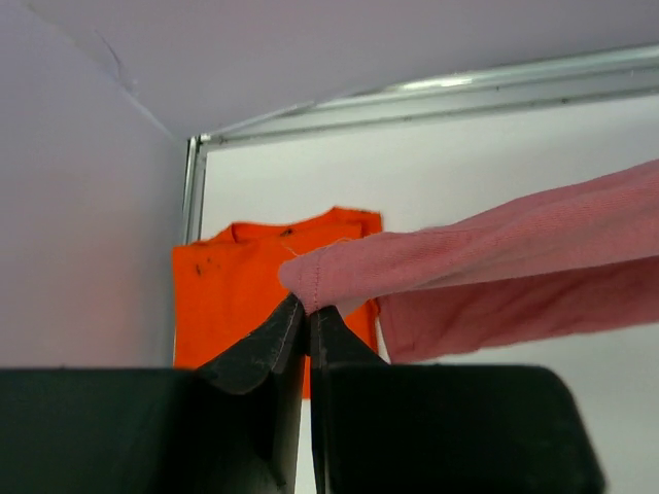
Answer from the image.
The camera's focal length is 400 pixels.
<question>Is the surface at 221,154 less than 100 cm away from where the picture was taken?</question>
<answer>Yes.</answer>
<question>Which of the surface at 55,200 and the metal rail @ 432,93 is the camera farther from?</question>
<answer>The metal rail @ 432,93.</answer>
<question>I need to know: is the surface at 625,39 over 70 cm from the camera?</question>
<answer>No.</answer>
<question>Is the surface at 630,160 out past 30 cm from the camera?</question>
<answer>Yes.</answer>
